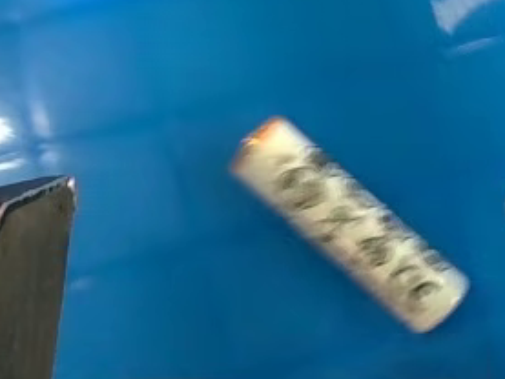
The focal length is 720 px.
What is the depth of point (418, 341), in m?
0.152
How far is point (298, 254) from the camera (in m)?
0.153
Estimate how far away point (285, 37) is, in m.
0.161
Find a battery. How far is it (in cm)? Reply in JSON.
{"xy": [349, 221], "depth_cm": 14.5}
